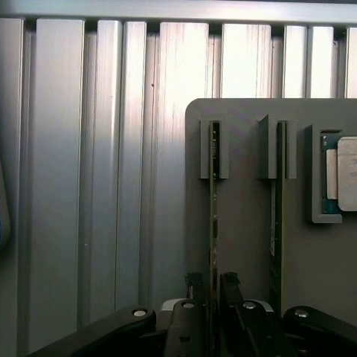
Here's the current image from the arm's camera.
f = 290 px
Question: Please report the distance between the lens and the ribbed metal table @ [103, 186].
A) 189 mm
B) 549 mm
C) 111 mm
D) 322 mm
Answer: A)

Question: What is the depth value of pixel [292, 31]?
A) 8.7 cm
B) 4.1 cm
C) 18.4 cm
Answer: C)

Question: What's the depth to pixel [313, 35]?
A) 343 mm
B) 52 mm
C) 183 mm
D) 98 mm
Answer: C)

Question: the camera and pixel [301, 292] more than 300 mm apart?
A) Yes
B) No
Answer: B)

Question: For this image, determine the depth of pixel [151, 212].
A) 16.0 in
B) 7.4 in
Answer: B)

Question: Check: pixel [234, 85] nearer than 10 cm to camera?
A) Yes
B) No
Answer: B)

